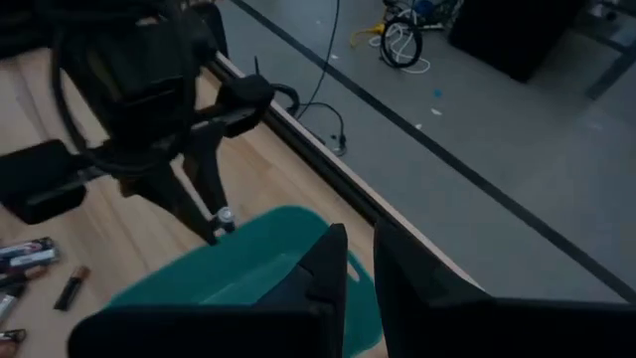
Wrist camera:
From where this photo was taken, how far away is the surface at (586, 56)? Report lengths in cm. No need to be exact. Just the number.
226
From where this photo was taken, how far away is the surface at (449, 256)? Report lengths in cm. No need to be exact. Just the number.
129
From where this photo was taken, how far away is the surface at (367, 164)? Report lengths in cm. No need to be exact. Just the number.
152
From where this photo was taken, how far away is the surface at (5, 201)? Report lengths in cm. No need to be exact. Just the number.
17
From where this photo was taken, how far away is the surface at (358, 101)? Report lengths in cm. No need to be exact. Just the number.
177
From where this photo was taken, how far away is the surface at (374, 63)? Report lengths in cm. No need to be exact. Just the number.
199
